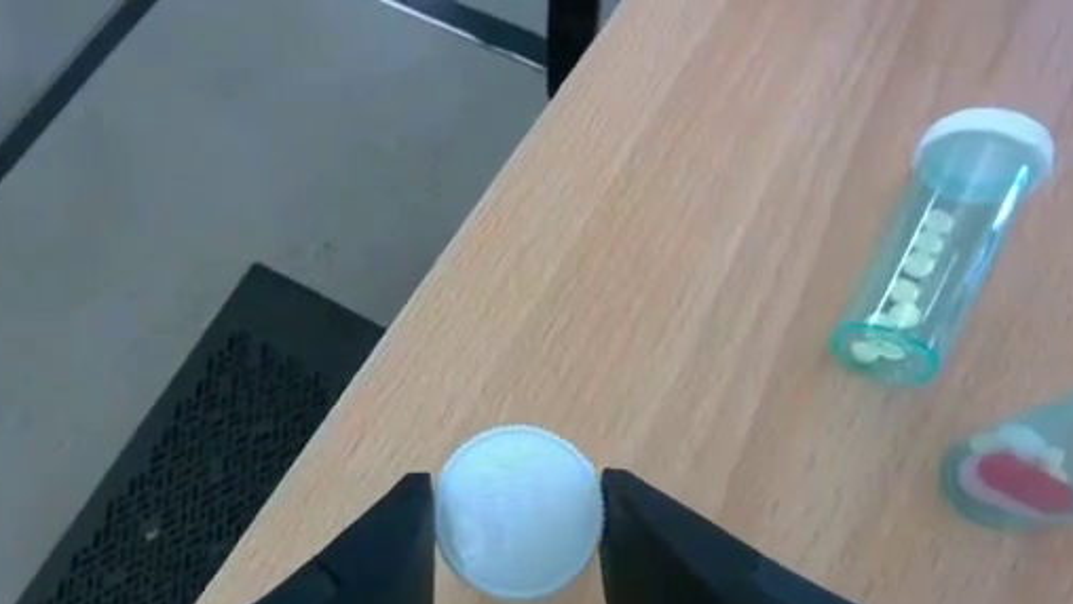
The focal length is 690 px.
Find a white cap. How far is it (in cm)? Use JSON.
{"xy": [518, 486], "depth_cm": 10.2}
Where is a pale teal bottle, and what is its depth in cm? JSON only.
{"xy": [987, 148], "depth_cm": 15.6}
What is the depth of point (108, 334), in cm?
130.0
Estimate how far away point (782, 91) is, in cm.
19.0
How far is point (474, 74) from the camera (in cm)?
139.1
